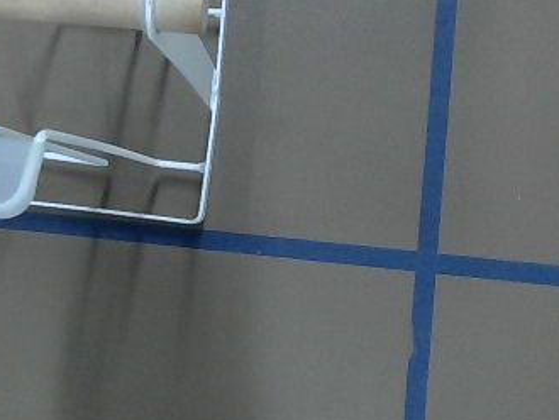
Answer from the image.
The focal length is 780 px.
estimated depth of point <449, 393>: 0.39m
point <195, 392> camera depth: 0.39m
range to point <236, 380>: 0.39m
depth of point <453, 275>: 0.39m
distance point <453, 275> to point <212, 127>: 0.14m
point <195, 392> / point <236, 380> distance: 0.02m
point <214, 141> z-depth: 0.39m
